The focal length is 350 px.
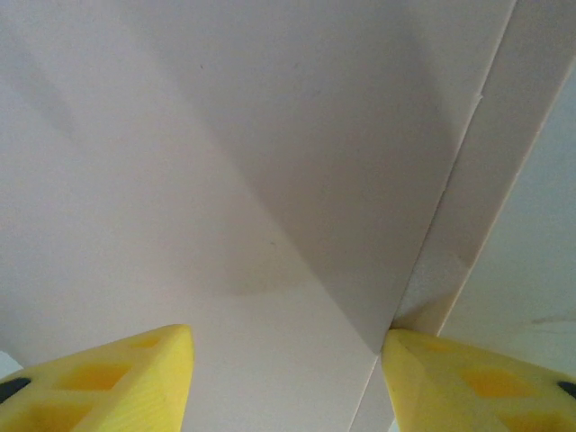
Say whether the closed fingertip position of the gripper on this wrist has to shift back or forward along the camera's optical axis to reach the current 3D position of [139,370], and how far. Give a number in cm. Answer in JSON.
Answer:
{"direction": "back", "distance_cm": 2.7}

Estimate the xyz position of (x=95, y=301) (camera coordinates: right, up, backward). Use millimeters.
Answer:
(-89, -40, -164)

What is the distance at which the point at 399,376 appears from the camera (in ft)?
0.280

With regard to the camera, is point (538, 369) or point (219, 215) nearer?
point (538, 369)

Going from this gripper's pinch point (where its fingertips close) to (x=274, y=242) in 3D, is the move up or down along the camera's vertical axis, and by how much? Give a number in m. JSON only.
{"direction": "up", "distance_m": 0.027}

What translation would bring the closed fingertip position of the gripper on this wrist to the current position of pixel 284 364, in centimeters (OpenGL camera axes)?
(-0.2, -1.4, -2.0)

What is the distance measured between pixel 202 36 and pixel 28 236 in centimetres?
15.4

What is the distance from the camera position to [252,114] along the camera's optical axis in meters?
0.077

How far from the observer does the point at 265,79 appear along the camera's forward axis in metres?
0.072

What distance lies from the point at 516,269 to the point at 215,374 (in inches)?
4.52

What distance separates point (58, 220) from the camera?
5.79 inches

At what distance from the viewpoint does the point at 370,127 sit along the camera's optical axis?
0.066 m

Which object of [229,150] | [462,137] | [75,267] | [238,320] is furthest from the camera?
[75,267]

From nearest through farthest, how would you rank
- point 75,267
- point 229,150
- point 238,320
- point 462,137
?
point 462,137
point 229,150
point 238,320
point 75,267

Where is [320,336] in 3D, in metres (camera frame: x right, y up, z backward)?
(0.010, -0.033, -0.098)

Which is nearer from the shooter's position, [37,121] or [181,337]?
[181,337]

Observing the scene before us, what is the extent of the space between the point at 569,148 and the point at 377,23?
0.120 ft

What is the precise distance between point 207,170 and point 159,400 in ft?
0.175

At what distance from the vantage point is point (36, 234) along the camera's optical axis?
166 millimetres

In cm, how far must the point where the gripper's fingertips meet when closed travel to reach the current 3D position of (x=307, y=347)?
1.1

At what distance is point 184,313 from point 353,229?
7.8 centimetres

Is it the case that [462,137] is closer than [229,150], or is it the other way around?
[462,137]

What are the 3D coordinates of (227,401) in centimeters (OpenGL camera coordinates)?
(-2.4, -7.7, -14.6)

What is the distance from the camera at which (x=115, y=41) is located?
0.288 ft

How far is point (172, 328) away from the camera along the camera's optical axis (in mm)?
86

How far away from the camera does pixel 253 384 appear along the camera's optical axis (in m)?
0.129

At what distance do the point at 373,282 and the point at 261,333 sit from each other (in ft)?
0.151
